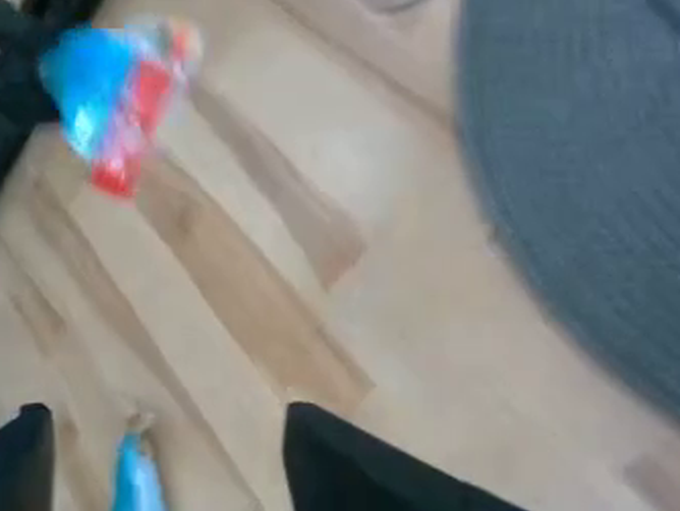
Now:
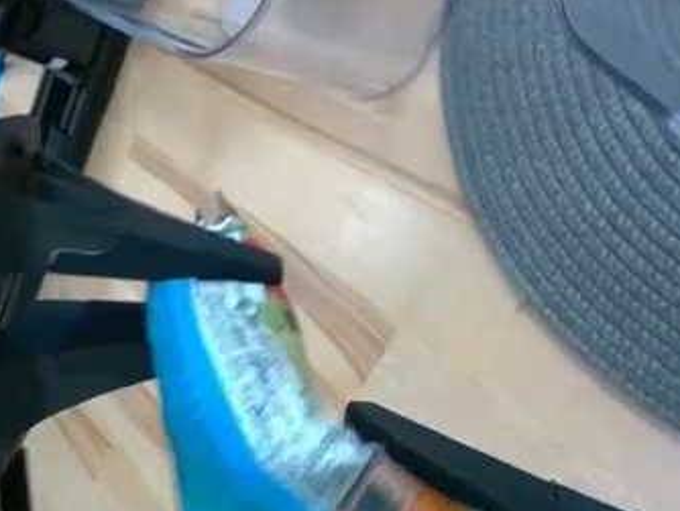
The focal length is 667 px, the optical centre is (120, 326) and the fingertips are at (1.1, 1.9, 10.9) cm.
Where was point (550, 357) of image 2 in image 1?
[506, 287]
